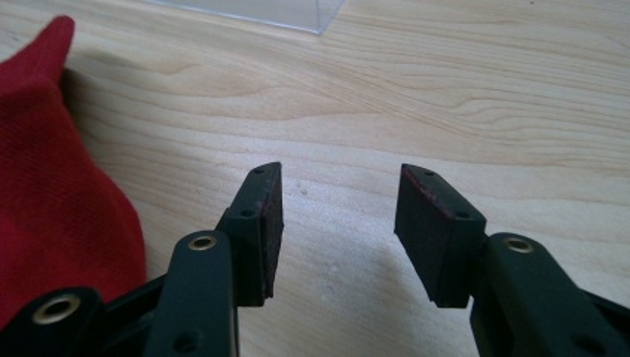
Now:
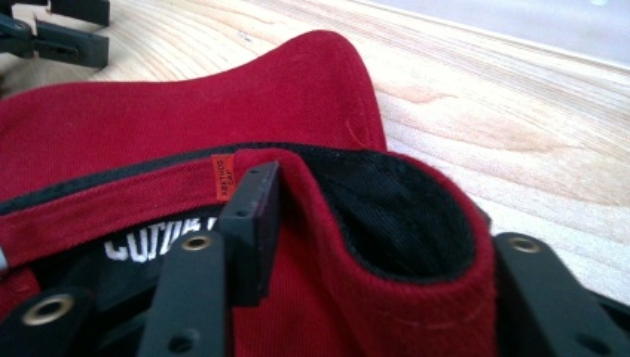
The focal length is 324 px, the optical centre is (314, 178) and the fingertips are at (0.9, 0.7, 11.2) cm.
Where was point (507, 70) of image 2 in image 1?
[238, 41]
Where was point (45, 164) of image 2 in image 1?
out of view
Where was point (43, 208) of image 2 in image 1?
out of view
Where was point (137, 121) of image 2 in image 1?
out of view
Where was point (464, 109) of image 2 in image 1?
[204, 72]
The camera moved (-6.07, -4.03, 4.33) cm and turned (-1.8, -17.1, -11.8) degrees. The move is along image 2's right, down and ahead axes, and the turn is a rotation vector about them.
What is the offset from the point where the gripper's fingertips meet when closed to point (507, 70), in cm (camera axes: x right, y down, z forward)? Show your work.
Match in image 1: (238, 41)
Lens distortion: small
With the camera's turn undone = (238, 41) rotated by (1.8, 17.1, 11.8) degrees = (366, 28)
Disparity in x = 366 − 507 = -141 px
Pixels from centre = 366 − 314 = 52 px
Depth = (focal length × move right − pixels from centre × move ahead) ÷ disparity = (324 × (-6.07) − 52 × 4.33) ÷ (-141) = (-1966.68 − 225.16) ÷ (-141) = -2191.84 ÷ (-141) = 15.5 cm
Right of the camera = (x − centre x) × depth ÷ focal length = (507 − 314) × 15.5 ÷ 324 = 9.2 cm
Down from the camera = (y − centre y) × depth ÷ focal length = (70 − 178) × 15.5 ÷ 324 = -5.2 cm
Offset = (right, down, depth) − fingertips = (9.2, -5.2, 15.5) − (0.9, 0.7, 11.2) = (8.3, -5.9, 4.3) cm
Between the fingers? no
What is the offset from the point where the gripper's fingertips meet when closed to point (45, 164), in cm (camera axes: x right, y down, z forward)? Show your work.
Match in image 1: out of view, so can't triangulate
Depth by eye ≈ 15.0 cm
Right of the camera ≈ -12.6 cm
Down from the camera ≈ -0.6 cm
Offset = (right, down, depth) − fingertips = (-12.6, -0.6, 15.0) − (0.9, 0.7, 11.2) = (-13.5, -1.3, 3.8) cm
Between the fingers? no
